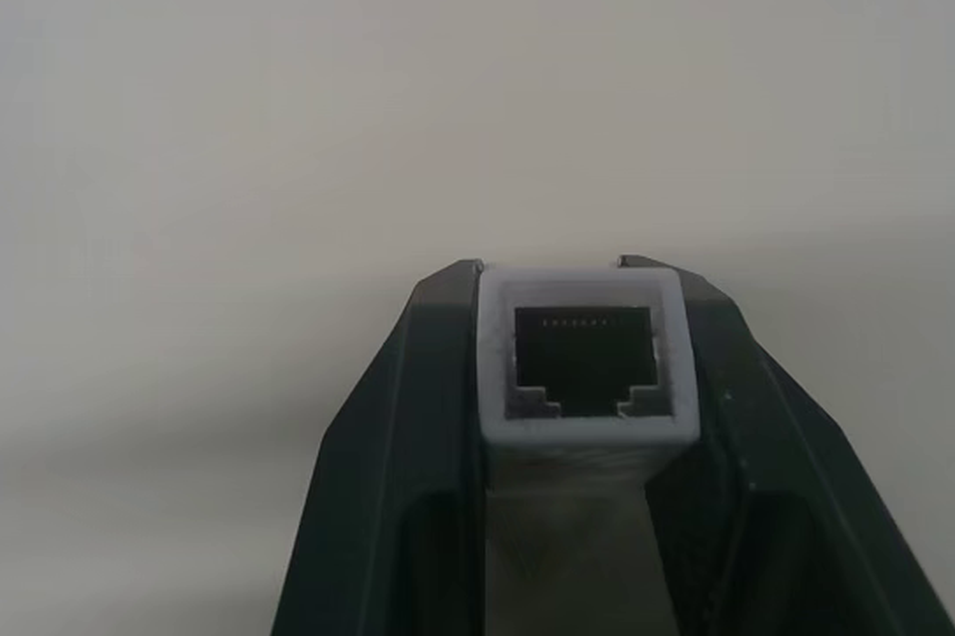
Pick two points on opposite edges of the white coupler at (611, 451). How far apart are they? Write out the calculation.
Real size: about 1.9 cm
Edge pixels: (488, 451), (679, 451)
Apparent size = 679 - 488 = 191 px
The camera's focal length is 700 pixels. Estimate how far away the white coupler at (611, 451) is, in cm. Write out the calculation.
Depth = focal length * real size / apparent size = 700 * 1.9 / 191 = 7.0 cm
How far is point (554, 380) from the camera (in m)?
0.067
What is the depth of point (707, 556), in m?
0.063
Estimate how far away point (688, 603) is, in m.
0.067
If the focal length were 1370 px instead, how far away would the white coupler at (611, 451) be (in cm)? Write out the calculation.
Depth = focal length * real size / apparent size = 1370 * 1.9 / 191 = 13.6 cm
